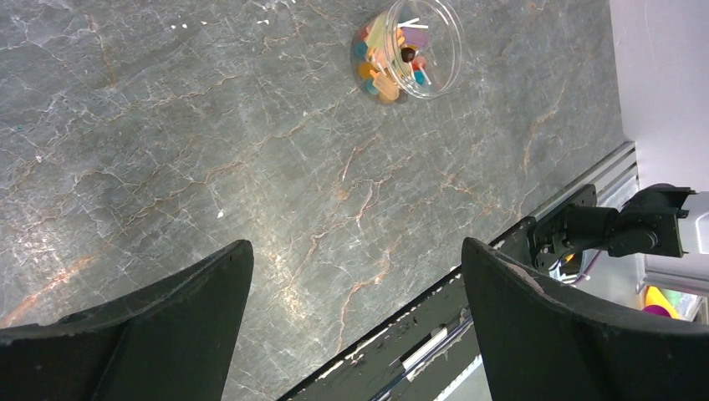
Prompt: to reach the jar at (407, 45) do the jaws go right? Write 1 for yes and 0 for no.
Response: 1

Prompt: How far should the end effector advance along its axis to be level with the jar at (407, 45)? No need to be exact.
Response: Approximately 24 cm.

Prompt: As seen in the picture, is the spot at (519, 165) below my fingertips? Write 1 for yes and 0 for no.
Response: 0.

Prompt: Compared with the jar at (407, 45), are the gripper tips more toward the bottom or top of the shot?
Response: Bottom.

